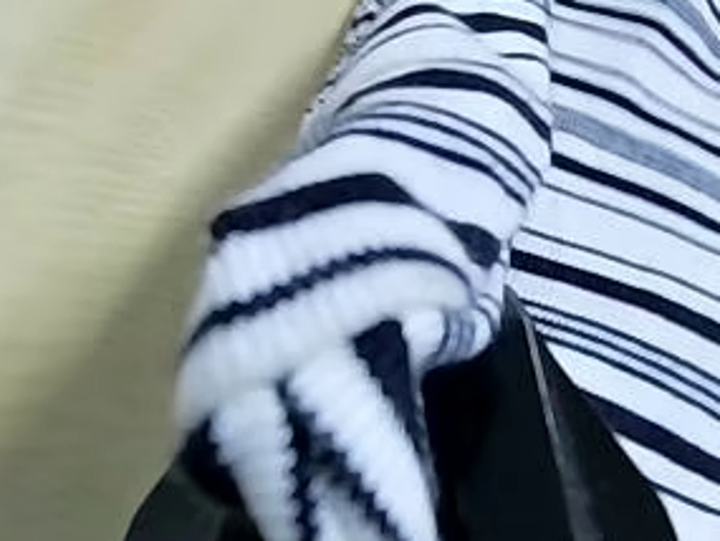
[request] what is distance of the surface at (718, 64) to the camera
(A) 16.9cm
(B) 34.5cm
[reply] A
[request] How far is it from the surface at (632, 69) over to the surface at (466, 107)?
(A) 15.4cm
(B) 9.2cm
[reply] B
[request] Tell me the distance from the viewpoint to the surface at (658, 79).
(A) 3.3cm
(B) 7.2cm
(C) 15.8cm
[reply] C
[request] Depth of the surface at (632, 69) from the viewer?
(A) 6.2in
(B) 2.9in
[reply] A
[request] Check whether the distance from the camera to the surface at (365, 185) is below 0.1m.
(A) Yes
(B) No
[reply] A
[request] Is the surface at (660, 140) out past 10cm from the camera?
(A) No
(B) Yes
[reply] B
